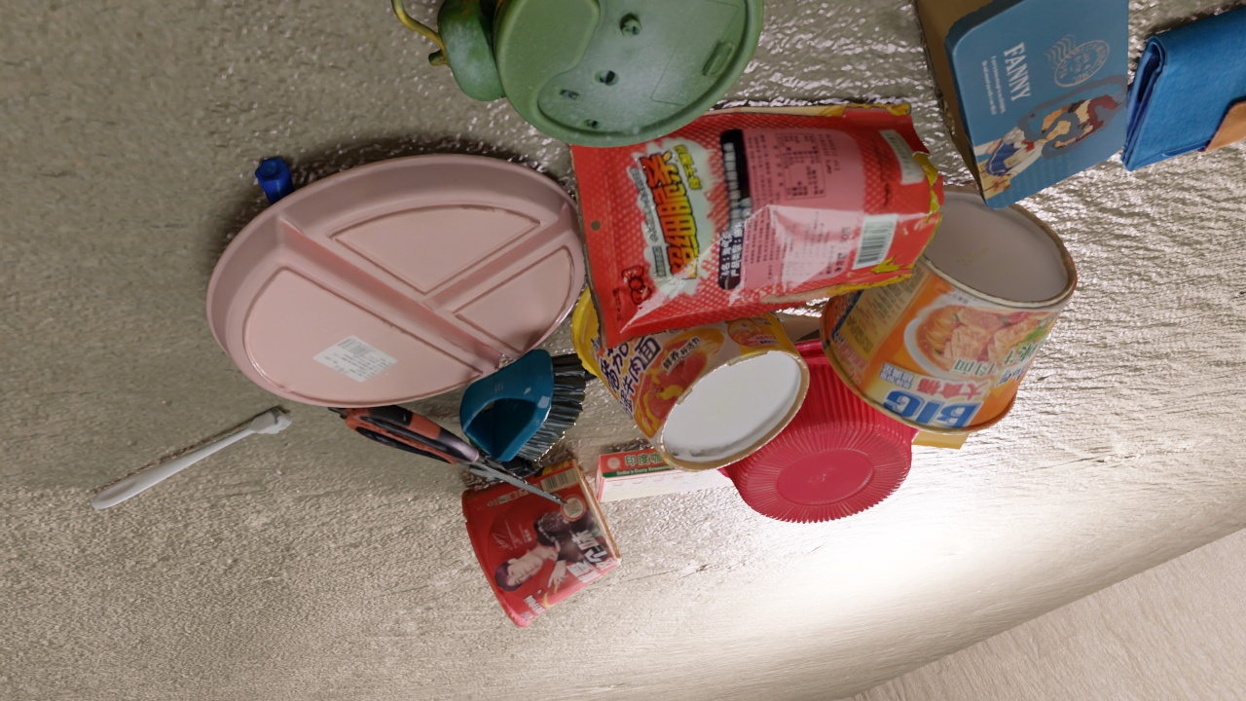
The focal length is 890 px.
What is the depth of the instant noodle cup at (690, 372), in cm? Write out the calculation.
Edge pixels: (585, 367), (808, 367)
True span parallel to the image plane ≈ 14.7 cm
Span in the image = 808 - 585 = 223 px
Distance = focal length · true span / span in the image = 890 · 14.7 / 223 = 58.7 cm
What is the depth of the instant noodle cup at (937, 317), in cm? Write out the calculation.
Edge pixels: (868, 403), (1051, 229)
True span parallel to the image plane ≈ 17.4 cm
Span in the image = √((1051 - 868)² + (403 - 229)²) = 253 px
Distance = focal length · true span / span in the image = 890 · 17.4 / 253 = 61.2 cm
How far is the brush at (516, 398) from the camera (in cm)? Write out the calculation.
Edge pixels: (459, 406), (582, 406)
True span parallel to the image plane ≈ 8.7 cm
Span in the image = 582 - 459 = 123 px
Distance = focal length · true span / span in the image = 890 · 8.7 / 123 = 63.0 cm
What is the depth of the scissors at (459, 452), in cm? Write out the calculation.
Edge pixels: (346, 425), (561, 499)
True span parallel to the image plane ≈ 18.0 cm
Span in the image = √((561 - 346)² + (499 - 425)²) = 227 px
Distance = focal length · true span / span in the image = 890 · 18.0 / 227 = 70.6 cm
